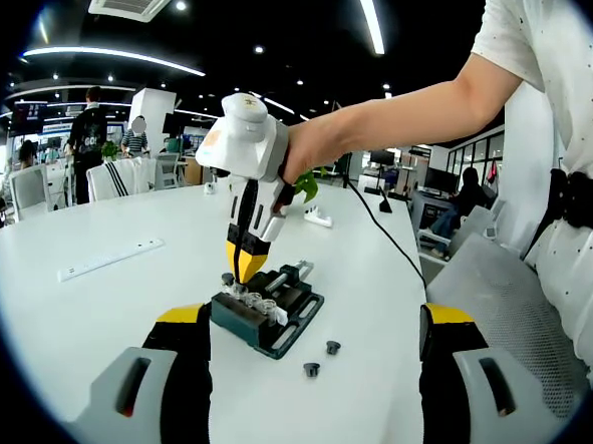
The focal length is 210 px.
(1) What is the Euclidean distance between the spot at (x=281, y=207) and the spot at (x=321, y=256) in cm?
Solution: 35.6
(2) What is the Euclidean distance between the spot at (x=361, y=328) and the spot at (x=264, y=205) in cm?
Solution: 25.2
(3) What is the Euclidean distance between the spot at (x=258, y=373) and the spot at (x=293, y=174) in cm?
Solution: 23.2
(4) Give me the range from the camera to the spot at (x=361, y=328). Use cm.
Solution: 29.9
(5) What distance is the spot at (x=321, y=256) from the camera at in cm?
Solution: 54.6
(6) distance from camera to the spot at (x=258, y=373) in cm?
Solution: 19.9
